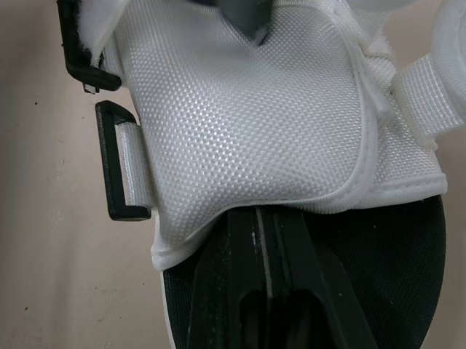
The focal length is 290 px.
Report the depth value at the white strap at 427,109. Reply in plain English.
The camera is separated from the white strap at 427,109 by 3.3 inches.
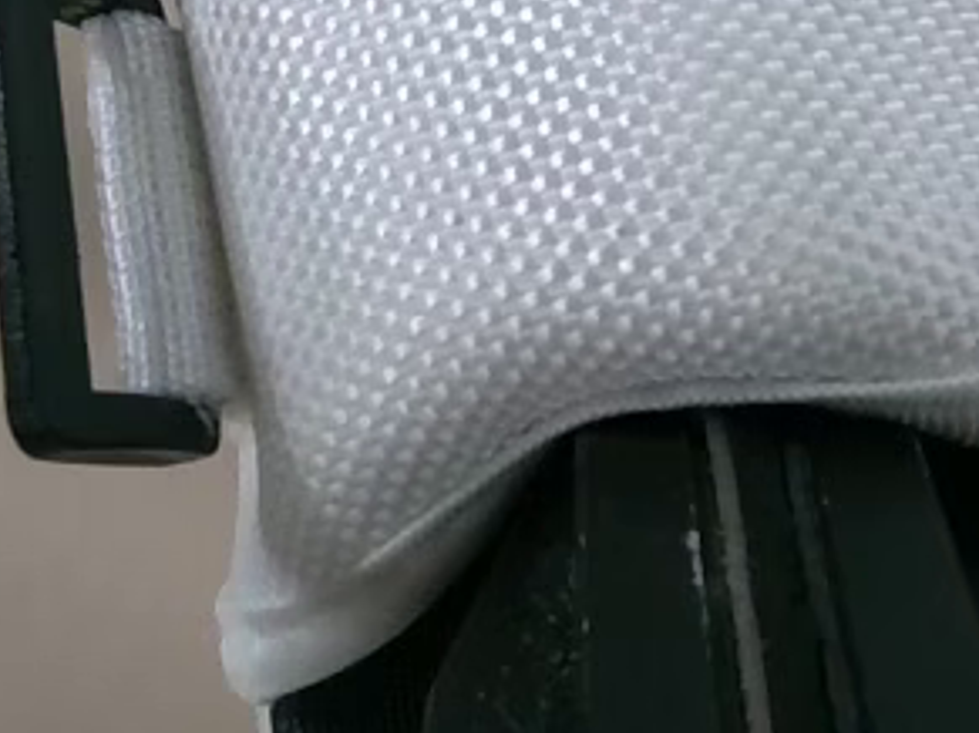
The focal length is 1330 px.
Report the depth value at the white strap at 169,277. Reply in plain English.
The camera is separated from the white strap at 169,277 by 2.9 inches.
